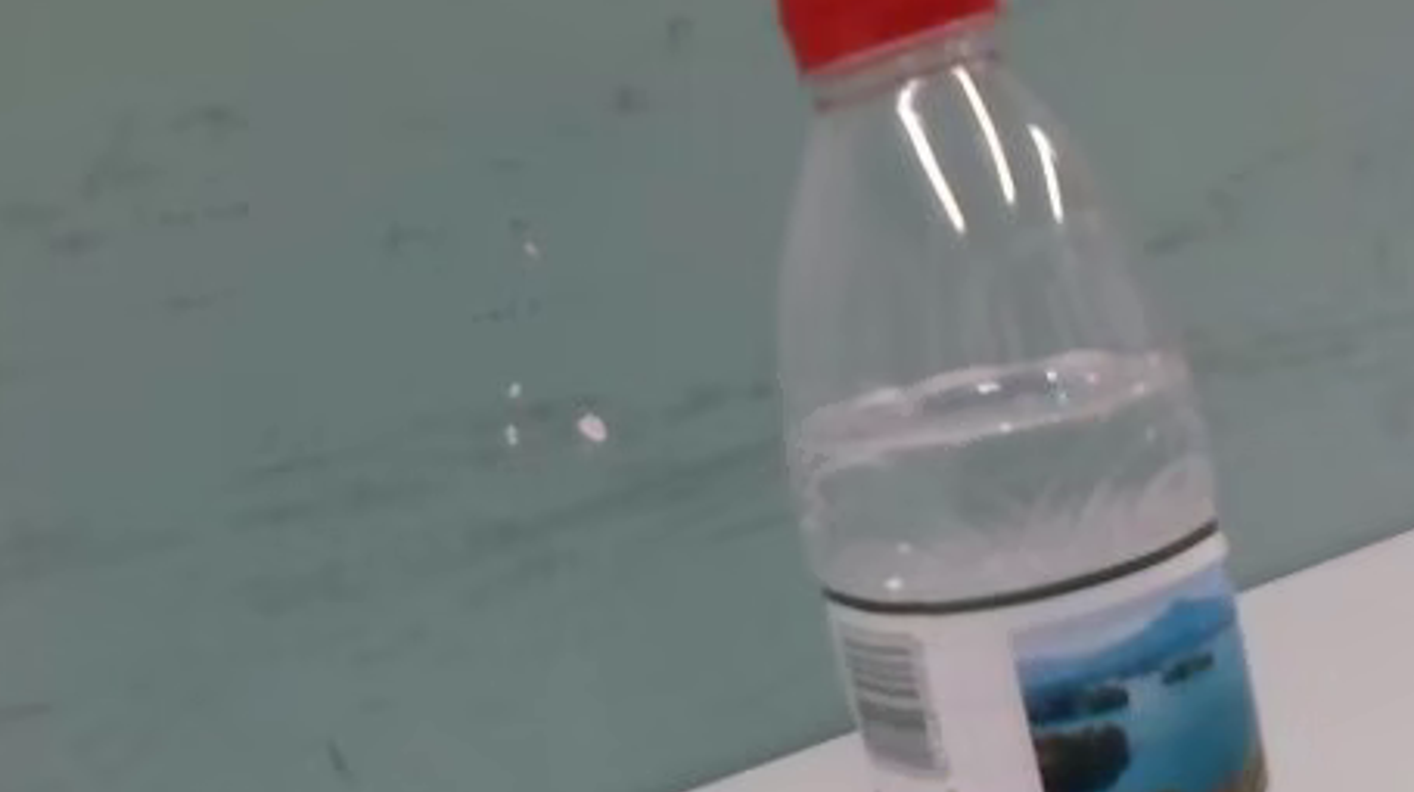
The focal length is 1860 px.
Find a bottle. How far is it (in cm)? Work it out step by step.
Position in the image: (996, 442)
Opposite edges: (815, 564), (1211, 485)
Size in the image = sqrt((1211 - 815)^2 + (564 - 485)^2) = 404 px
Real size: about 6.1 cm
Distance = focal length * real size / size in the image = 1860 * 6.1 / 404 = 28.1 cm
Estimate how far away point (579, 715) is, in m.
0.595
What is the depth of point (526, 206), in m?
0.561
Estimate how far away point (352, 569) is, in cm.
56.4
